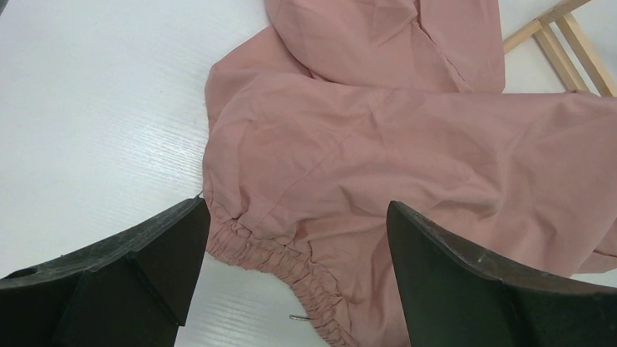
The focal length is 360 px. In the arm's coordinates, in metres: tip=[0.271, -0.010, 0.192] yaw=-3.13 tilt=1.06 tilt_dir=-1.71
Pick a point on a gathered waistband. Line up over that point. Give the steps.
Gathered waistband: pixel (282, 258)
Going straight down, the gripper lands at: (259, 212)
Error right in the picture ≈ 0.025 m
Error up in the picture ≈ -0.037 m
Picture right, in the arm's axes = (cos(yaw), sin(yaw)) = (cos(-3.13), sin(-3.13)) = (-1.000, -0.012)
Picture up, in the arm's axes = (-sin(yaw), cos(yaw)) = (0.012, -1.000)
Move = error right × picture right + error up × picture up = 0.025 × (-1.000, -0.012) + (-0.037) × (0.012, -1.000) = (-0.025, 0.037) m
Goal = tip + move = (0.271, -0.010) + (-0.025, 0.037) = (0.246, 0.027) m
Distance to move = √((-0.025)² + 0.037²) = 0.045 m
Lined up to begin with (within 0.02 m)? 0.045 ≥ 0.02, so no
